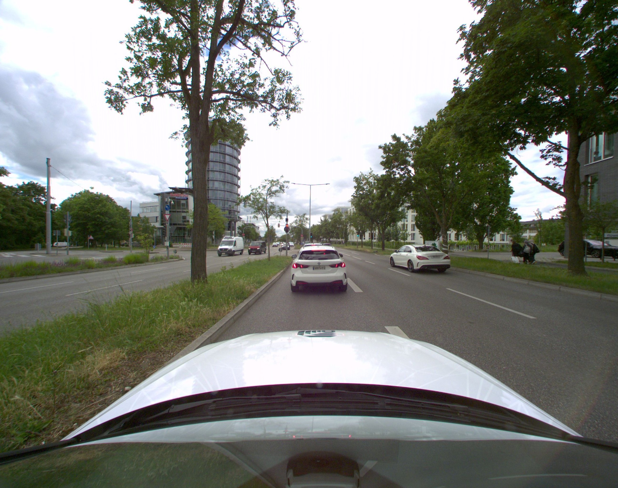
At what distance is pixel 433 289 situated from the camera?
7.34m

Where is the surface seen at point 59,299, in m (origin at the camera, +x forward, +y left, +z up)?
(6.74, 7.40, -1.65)

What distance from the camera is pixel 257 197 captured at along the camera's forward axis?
16.6m

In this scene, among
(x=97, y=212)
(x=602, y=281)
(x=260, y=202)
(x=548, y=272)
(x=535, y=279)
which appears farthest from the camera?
(x=97, y=212)

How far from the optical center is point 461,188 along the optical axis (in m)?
19.5

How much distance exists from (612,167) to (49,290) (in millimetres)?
30653

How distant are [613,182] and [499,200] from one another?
13312 millimetres

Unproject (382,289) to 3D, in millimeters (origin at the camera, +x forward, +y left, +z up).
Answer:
(7598, -2270, -1511)

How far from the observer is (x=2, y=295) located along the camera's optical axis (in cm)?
758

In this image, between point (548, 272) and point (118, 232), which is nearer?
point (548, 272)

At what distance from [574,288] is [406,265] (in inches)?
250

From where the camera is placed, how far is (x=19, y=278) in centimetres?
1081

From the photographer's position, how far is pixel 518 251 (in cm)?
1512

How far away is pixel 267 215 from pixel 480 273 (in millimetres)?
11715

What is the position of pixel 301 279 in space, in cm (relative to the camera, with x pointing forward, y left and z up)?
(688, 34, -109)

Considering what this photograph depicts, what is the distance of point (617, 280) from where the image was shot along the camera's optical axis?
6888 millimetres

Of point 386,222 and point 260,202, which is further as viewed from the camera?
point 386,222

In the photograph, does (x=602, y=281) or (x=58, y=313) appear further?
(x=602, y=281)

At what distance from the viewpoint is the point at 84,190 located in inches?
2047

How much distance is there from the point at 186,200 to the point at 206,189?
67291 millimetres

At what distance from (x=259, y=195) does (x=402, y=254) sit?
30.9 feet

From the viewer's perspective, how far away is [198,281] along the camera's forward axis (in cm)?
636

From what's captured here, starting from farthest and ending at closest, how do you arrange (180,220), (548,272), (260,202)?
1. (180,220)
2. (260,202)
3. (548,272)
